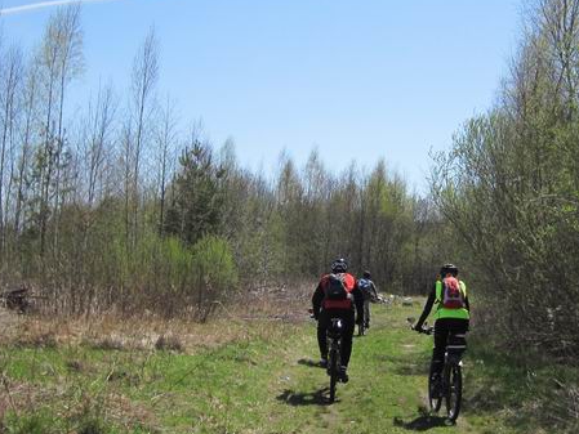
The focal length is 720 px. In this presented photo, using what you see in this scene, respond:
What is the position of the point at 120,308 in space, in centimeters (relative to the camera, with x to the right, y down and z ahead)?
(-395, 214, 1751)

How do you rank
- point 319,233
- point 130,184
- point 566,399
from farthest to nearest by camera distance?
point 319,233 > point 130,184 > point 566,399

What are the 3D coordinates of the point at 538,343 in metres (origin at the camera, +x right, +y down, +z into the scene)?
(5.16, 2.62, 14.69)

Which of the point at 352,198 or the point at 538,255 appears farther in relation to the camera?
the point at 352,198

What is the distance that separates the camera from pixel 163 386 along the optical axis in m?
10.2

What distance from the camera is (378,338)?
2197 centimetres

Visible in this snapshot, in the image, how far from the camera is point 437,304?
1057cm

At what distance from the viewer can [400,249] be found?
2491 inches

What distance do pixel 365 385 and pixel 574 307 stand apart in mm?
4171

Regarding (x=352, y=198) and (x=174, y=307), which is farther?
(x=352, y=198)

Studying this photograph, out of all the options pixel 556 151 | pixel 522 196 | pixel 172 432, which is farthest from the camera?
pixel 522 196

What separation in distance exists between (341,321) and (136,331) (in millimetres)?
5255

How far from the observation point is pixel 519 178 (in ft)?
52.2

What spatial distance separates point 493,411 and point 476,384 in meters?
1.94

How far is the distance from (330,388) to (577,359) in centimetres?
430

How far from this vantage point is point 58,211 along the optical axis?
24.7 meters

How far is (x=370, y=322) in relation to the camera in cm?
2834

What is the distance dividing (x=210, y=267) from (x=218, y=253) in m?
0.76

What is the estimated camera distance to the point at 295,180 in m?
64.7

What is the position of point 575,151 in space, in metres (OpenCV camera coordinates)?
(4.09, -0.94, 9.97)

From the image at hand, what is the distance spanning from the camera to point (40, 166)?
25.6m

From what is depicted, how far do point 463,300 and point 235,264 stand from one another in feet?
56.8

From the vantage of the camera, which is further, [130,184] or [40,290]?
[130,184]
